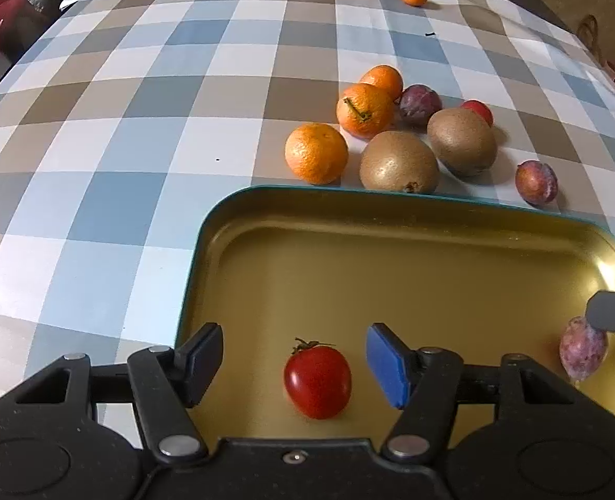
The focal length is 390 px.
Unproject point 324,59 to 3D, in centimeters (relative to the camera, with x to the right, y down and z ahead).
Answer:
(1.8, -19.2, 36.0)

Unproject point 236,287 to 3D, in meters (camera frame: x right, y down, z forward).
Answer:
(-0.042, 0.022, 0.226)

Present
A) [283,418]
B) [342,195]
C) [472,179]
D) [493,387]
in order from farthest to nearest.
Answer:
[472,179], [342,195], [283,418], [493,387]

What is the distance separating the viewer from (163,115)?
30.5cm

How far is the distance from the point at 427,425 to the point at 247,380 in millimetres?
149

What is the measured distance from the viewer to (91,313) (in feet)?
0.695

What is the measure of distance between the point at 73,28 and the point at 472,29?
556 mm

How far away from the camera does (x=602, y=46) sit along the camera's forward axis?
1418 millimetres

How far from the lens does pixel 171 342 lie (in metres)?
0.208

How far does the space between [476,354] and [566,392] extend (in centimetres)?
15.3

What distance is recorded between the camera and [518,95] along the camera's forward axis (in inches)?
14.32

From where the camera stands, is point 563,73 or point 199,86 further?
point 563,73

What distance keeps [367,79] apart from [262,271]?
0.182m

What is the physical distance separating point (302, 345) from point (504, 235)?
0.162 m

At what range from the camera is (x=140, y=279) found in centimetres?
22.7

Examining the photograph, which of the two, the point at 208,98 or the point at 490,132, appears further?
the point at 208,98

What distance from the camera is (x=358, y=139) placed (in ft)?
0.982

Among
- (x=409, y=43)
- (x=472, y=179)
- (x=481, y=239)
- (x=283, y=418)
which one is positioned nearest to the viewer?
(x=283, y=418)

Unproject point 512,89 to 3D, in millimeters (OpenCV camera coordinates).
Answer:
(233, -179, 369)

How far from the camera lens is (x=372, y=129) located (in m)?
0.282

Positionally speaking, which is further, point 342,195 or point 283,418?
point 342,195

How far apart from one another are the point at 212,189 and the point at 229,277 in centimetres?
7.3

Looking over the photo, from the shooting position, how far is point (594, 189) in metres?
0.300
